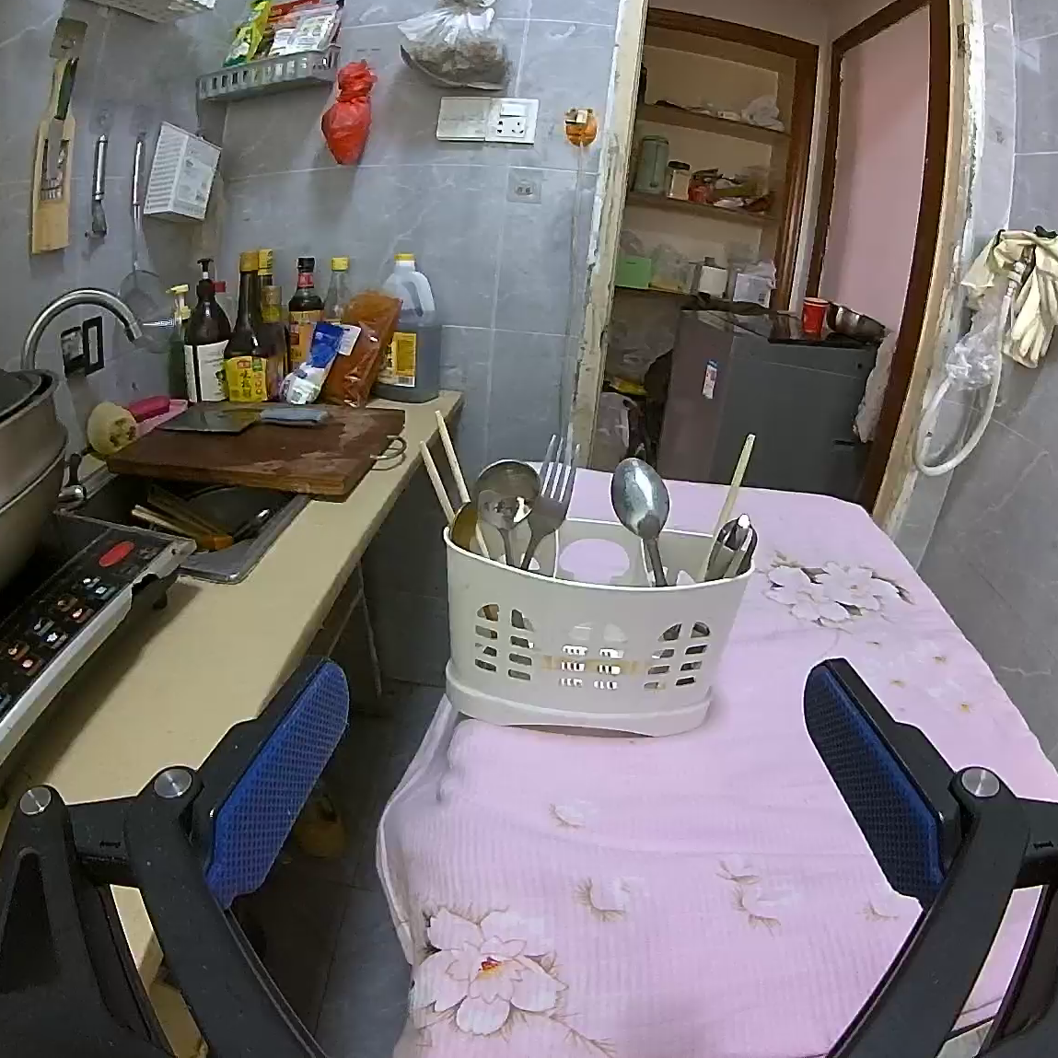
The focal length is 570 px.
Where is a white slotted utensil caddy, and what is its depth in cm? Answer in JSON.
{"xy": [547, 648], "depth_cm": 32.7}
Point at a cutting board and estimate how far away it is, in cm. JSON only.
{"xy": [321, 461], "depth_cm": 61.3}
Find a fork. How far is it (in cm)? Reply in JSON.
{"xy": [557, 473], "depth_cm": 36.7}
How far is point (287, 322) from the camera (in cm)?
89.2
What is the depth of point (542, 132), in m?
0.819
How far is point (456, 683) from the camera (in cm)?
36.4
